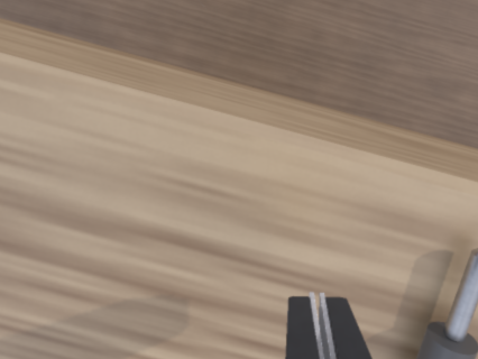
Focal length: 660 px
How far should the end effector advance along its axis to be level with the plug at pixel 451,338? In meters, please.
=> 0.011 meters
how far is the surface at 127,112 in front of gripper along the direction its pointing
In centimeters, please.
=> 1.7 centimeters
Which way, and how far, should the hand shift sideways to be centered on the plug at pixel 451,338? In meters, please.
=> right 0.026 meters
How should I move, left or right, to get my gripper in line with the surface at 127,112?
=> left
